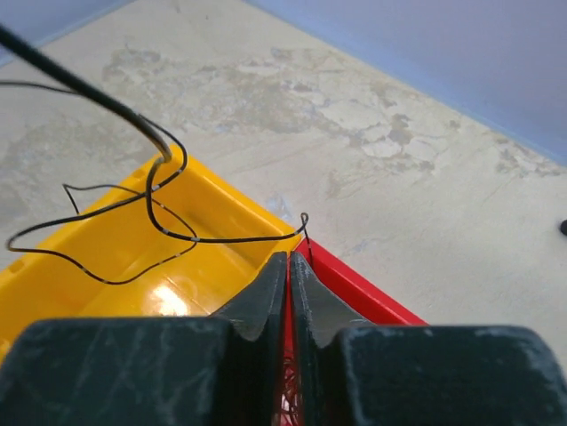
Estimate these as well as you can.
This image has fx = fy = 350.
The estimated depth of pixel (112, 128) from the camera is 36 centimeters.
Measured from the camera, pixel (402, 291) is 29 centimeters away.
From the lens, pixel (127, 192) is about 23 centimeters away.
